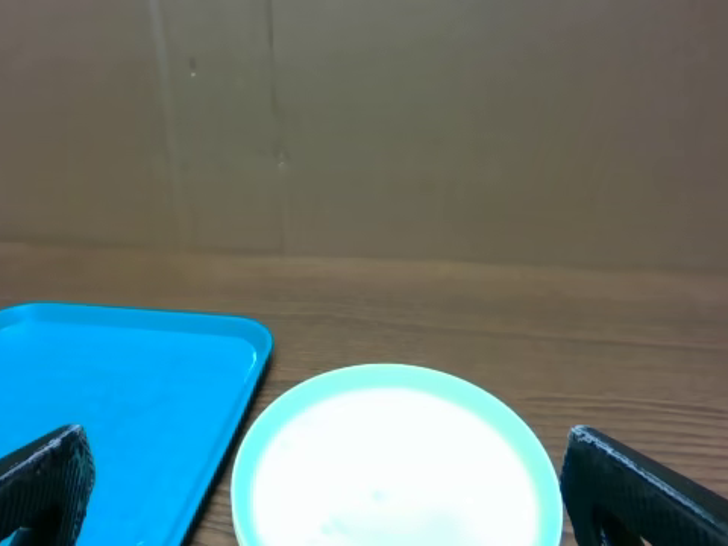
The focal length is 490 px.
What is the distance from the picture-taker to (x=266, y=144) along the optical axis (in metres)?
0.59

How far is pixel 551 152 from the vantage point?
0.57 metres

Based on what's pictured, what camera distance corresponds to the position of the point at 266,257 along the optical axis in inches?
25.28

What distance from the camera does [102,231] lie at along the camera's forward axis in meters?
0.67

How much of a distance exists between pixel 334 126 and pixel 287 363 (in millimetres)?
293

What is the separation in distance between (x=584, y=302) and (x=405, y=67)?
12.54 inches

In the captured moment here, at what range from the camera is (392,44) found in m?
0.54

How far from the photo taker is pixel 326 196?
2.012ft

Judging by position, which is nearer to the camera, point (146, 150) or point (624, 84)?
point (624, 84)

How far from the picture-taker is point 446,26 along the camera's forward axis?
1.723 ft

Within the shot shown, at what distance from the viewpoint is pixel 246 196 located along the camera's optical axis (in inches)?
24.53

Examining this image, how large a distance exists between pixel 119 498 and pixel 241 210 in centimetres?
40.4

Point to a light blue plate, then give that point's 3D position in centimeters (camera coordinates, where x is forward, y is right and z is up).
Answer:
[398, 454], at (32.8, 2.2, -12.0)

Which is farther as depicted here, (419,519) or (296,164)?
(296,164)

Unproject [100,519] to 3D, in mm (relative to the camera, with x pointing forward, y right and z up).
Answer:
(281, -157, -147)

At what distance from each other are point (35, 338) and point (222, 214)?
267 millimetres

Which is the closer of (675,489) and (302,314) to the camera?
(675,489)

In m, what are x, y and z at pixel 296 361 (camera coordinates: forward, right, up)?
(0.433, -0.061, -0.079)
